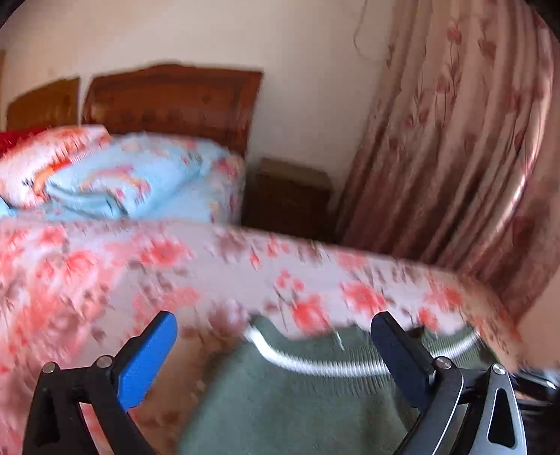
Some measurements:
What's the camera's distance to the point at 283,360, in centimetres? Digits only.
18.3
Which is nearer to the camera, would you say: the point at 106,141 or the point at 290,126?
point at 106,141
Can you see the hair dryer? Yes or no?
no
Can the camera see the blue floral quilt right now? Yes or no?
yes
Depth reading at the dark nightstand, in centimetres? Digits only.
138.9
